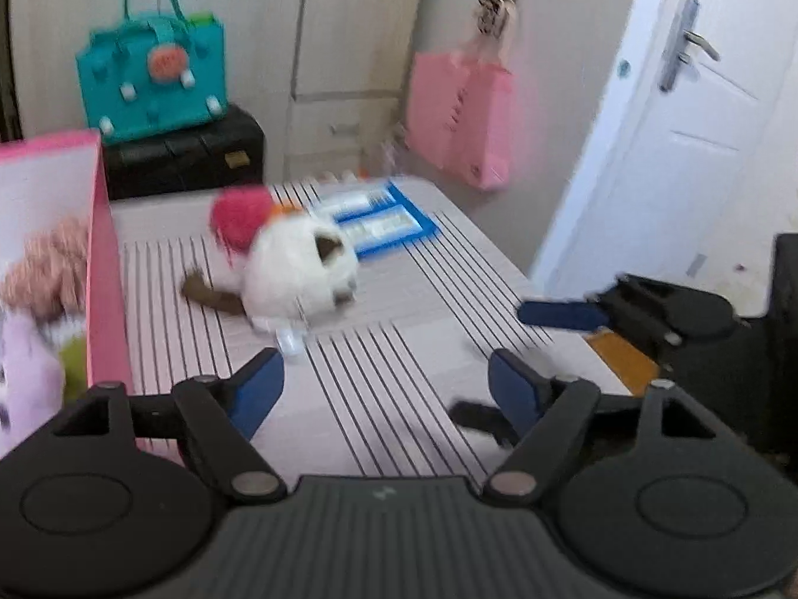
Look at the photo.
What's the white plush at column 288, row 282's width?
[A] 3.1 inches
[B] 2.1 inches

[A] 3.1 inches

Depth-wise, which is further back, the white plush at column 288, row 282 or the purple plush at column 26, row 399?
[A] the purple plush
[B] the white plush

[B] the white plush

